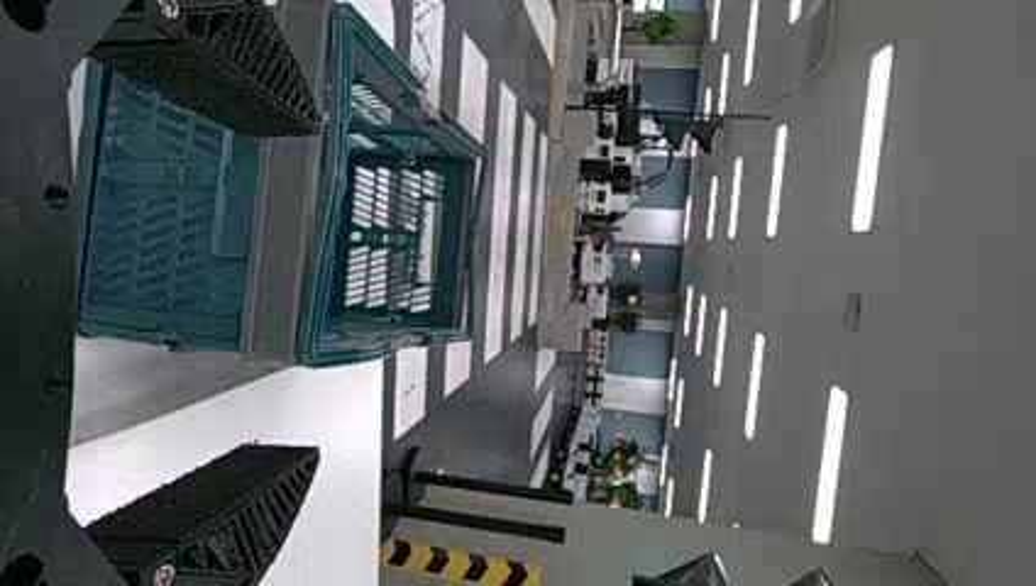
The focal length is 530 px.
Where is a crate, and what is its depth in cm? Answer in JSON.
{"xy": [177, 274], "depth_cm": 29.9}
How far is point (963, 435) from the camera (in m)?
2.515
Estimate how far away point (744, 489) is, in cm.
630.3
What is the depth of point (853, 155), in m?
4.064
